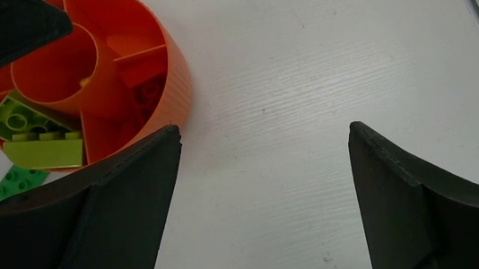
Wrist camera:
What is the separation between the fingertips and the green brick located at <20, 180>? (Unit: inches) No need to be exact. Format: JSON
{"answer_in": 12}
